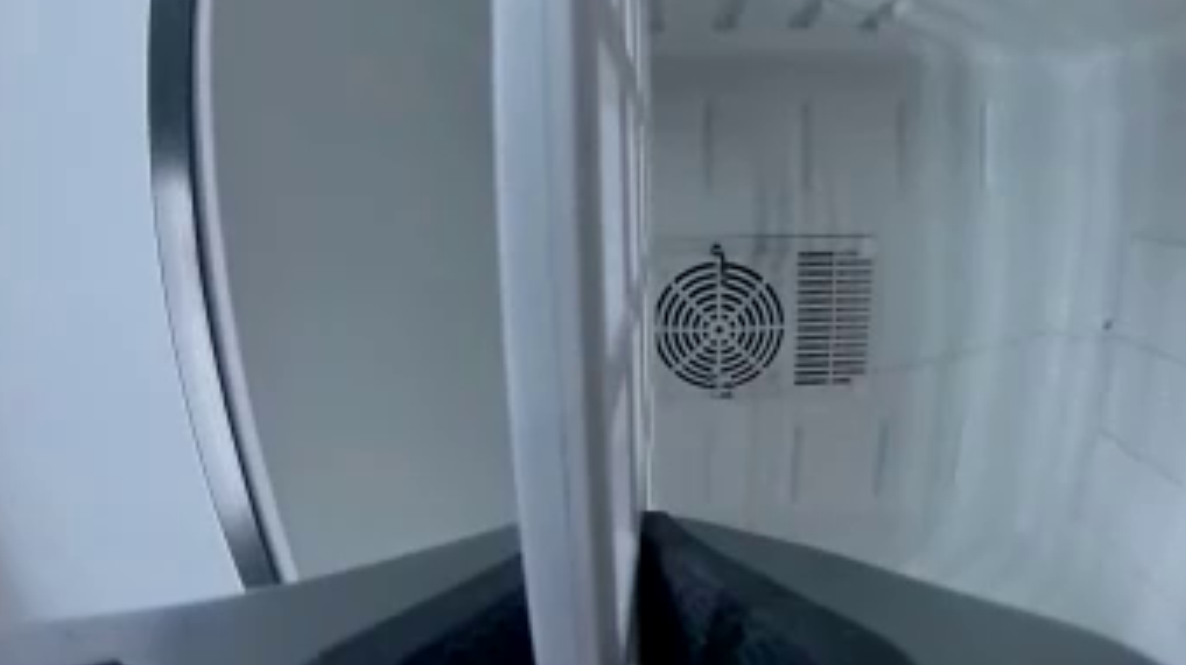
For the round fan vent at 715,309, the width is 8 cm.
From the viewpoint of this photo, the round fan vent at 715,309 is 32 cm away.
